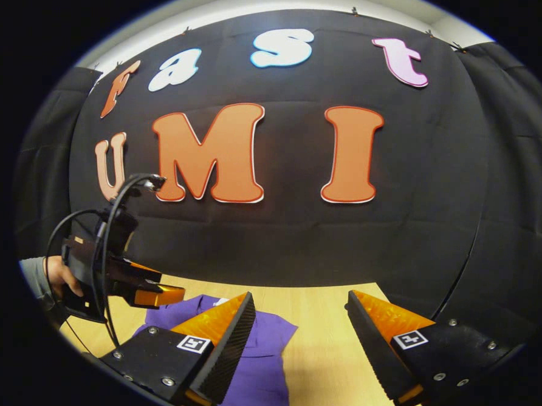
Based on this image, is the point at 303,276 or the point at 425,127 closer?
the point at 425,127

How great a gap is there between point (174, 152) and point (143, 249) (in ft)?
1.546

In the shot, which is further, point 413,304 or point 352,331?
point 413,304

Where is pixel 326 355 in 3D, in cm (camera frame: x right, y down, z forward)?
(11.6, 41.1, 31.0)

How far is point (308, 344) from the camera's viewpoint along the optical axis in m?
0.368

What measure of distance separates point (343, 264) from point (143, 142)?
32.73 inches

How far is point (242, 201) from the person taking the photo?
547 mm

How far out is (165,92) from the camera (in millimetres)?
487

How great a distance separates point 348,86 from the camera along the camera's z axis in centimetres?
43.0

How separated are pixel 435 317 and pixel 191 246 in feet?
3.757

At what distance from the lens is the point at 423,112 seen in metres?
0.415

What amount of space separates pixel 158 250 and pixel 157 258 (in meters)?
0.053

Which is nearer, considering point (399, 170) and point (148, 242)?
point (399, 170)

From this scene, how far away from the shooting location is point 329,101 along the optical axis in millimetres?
450

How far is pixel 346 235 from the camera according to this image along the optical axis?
56.2 cm

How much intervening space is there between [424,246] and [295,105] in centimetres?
68.9

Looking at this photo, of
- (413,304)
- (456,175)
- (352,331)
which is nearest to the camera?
(352,331)

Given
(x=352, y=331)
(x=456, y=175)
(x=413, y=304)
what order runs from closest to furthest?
1. (x=352, y=331)
2. (x=456, y=175)
3. (x=413, y=304)

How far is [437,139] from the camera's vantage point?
0.431 m

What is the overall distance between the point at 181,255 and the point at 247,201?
0.359m

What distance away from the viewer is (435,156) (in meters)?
0.448

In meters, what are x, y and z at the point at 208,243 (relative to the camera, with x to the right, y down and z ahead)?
(-0.212, 0.147, 0.614)

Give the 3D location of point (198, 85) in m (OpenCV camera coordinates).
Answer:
(-0.237, -0.411, 0.473)
